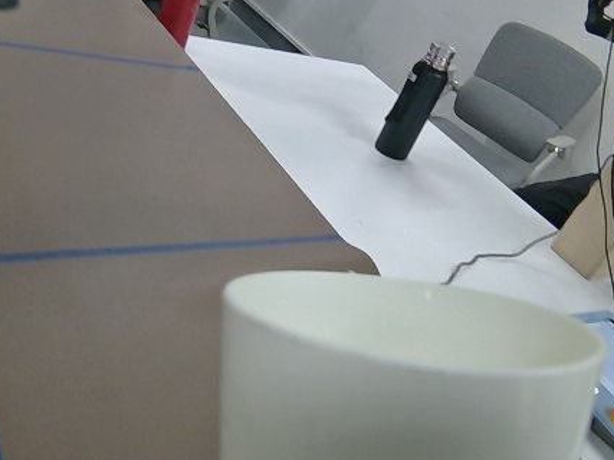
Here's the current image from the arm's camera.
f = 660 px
please estimate depth for the spot at pixel (x=112, y=178)
Answer: 67.3 cm
Depth to the spot at pixel (x=63, y=108), please.
Answer: 74.9 cm
How far does the camera sit from the spot at pixel (x=532, y=72)?
Answer: 248.0 cm
The spot at pixel (x=588, y=250) or the spot at pixel (x=450, y=309), farther from camera?
Answer: the spot at pixel (x=588, y=250)
Find the depth of the spot at pixel (x=143, y=329).
Answer: 52.3 cm
Tell me the distance from the viewpoint to the spot at pixel (x=453, y=227).
Answer: 112.8 cm
